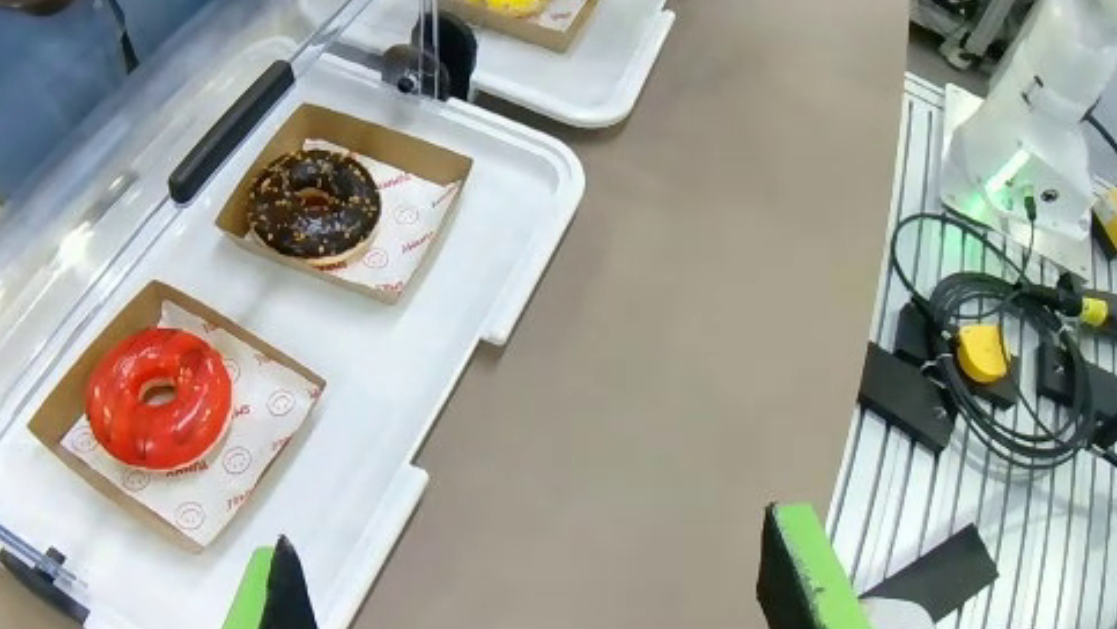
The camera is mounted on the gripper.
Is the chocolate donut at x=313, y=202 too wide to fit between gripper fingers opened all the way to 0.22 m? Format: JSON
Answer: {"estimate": false}
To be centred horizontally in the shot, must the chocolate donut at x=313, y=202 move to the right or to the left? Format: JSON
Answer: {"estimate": "right"}
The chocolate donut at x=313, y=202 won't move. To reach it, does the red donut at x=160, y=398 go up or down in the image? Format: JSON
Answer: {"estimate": "up"}
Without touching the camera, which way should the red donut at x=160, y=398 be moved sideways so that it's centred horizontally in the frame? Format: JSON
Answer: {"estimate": "right"}
